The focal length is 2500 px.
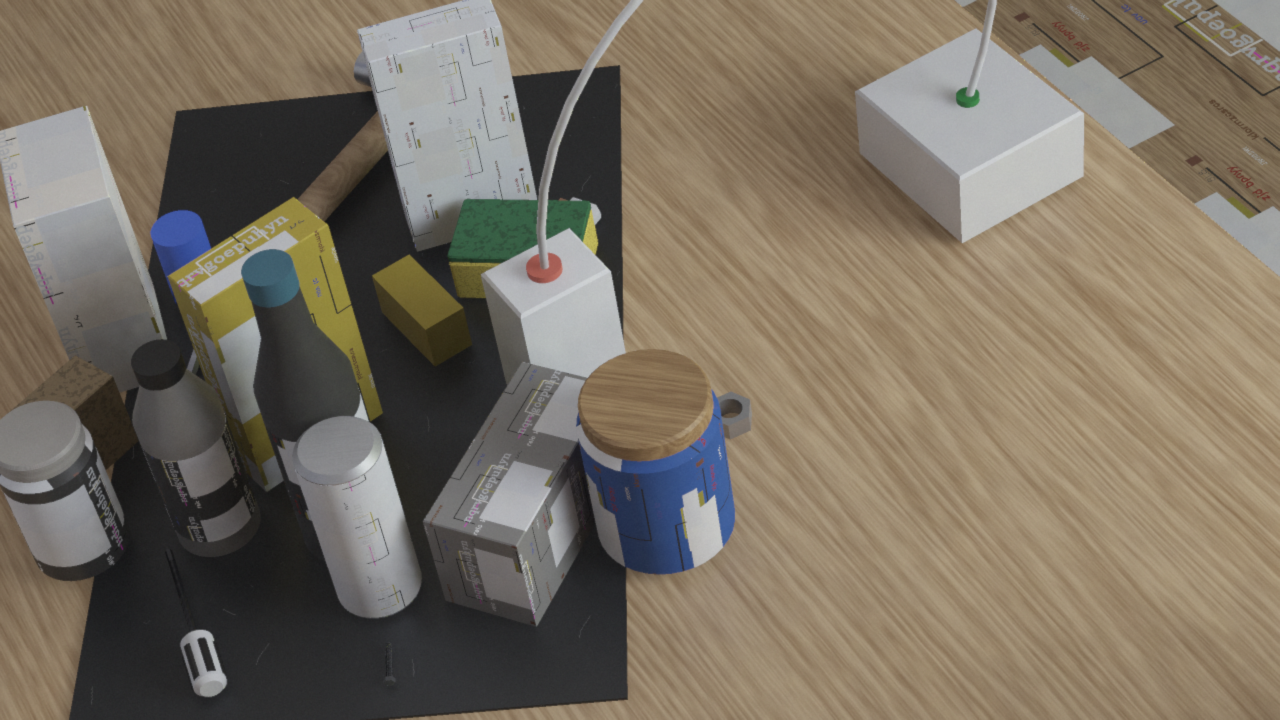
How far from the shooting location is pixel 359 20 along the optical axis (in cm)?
194.4

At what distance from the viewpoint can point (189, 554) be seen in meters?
1.584

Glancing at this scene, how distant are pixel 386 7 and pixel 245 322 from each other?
19.75 inches

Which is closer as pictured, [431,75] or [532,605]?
[532,605]

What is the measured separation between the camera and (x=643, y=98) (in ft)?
6.033

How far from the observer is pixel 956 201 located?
1.666 m

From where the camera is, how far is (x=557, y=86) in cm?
185.6

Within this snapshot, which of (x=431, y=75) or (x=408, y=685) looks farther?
(x=431, y=75)

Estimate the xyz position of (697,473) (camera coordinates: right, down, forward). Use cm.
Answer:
(3.4, 6.7, 146.5)

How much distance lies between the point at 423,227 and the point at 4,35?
0.465 meters

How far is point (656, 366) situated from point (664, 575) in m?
0.137

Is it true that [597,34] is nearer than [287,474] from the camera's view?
No

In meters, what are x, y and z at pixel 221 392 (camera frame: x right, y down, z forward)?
(-0.261, 0.020, 1.562)

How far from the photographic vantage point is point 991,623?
58.00 inches

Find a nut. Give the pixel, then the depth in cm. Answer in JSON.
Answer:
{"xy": [738, 407], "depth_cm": 160.7}

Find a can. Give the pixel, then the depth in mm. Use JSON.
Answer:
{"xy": [357, 516], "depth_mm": 1456}

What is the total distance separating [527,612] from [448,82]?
1.227 ft

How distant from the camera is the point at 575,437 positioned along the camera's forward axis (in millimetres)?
1507

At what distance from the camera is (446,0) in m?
1.948
